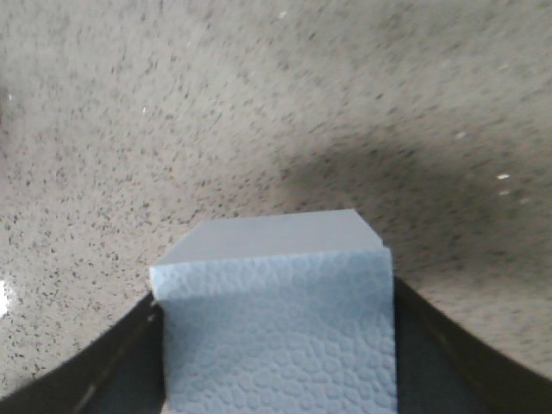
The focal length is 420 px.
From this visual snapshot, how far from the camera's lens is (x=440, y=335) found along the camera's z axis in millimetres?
84

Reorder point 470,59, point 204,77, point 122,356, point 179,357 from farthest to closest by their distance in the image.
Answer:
1. point 204,77
2. point 470,59
3. point 179,357
4. point 122,356

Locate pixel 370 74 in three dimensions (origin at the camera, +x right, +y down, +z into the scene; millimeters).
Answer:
(48, -61, 213)

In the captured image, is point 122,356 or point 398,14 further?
point 398,14

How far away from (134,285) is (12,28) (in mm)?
163

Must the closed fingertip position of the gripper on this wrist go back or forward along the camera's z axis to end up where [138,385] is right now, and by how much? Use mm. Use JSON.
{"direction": "back", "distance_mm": 30}

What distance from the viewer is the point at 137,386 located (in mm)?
86

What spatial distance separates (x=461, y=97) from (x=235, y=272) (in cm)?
15.7

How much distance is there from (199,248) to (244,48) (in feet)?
0.457

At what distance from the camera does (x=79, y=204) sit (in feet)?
0.780

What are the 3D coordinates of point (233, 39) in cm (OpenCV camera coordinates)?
(-2.1, -8.3, 22.4)

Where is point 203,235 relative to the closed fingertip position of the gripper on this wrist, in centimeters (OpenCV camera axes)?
(-2.6, -1.9, 2.1)

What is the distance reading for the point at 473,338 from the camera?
83mm

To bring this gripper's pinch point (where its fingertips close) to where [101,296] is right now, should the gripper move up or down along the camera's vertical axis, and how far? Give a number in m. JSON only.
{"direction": "down", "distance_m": 0.023}

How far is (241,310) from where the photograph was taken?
0.348ft

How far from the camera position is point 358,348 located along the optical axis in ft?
0.343

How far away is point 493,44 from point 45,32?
237 millimetres

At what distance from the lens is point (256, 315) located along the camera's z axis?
0.106m

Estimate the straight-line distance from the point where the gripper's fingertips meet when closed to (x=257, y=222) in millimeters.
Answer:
43

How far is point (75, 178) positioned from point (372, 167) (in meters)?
0.162

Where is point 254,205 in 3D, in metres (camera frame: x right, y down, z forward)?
(-0.010, 0.005, 0.222)

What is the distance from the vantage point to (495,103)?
0.204 meters

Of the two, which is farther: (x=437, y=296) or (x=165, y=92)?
(x=165, y=92)

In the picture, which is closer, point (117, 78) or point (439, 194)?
point (439, 194)

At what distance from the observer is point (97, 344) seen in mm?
85

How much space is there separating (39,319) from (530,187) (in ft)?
0.876

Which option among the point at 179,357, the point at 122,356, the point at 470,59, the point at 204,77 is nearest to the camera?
the point at 122,356
